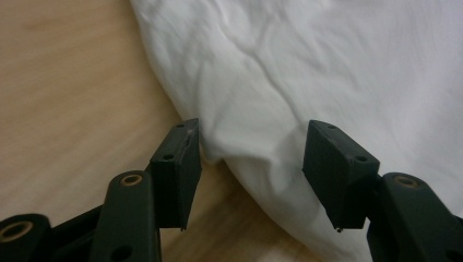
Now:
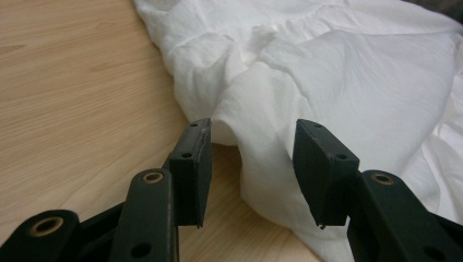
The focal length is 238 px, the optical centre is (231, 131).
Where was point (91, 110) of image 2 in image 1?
[26, 87]
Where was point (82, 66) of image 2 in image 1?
[13, 23]
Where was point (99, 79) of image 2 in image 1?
[39, 41]
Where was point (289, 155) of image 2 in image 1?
[300, 157]
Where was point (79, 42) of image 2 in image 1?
out of view
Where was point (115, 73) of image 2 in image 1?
[61, 33]
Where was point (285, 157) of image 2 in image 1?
[294, 159]
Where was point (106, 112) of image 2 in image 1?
[48, 89]
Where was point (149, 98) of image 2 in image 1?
[108, 66]
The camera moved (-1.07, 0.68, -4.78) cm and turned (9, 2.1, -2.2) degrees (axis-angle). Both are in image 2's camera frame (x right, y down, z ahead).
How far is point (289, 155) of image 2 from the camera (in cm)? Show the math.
Same point in image 1: (300, 157)
Lens distortion: small
Without the rotation = (300, 157) rotated by (-9, -2.1, 2.2) degrees = (291, 198)
Shift in y = 198 - 155 = 43 px
Pixels from centre = 198 - 131 = 67 px
Depth = (focal length × move down - pixels from centre × move ahead) / shift = (238 × 0.68 - 67 × (-4.78)) / 43 = (161.84 - (-320.26)) / 43 = 482.1 / 43 = 11.2 cm
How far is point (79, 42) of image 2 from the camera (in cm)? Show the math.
Same point in image 1: out of view, so can't triangulate
Depth ≈ 23.4 cm
